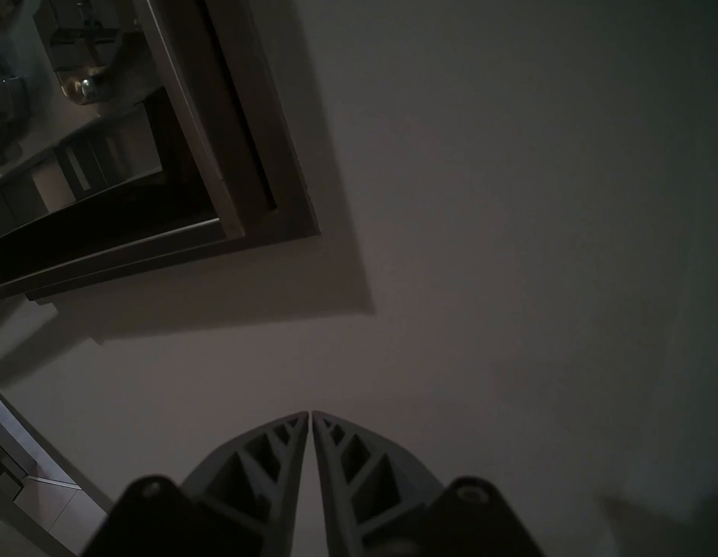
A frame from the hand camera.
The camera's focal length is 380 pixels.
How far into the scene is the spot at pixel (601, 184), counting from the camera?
About 22.0 cm

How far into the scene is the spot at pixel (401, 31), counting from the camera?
About 20.0 cm

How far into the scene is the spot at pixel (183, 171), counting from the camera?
About 20.6 cm

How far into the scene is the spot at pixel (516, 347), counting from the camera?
About 27.9 cm

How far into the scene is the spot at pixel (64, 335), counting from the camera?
About 36.1 cm

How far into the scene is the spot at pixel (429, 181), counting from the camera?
About 23.6 cm

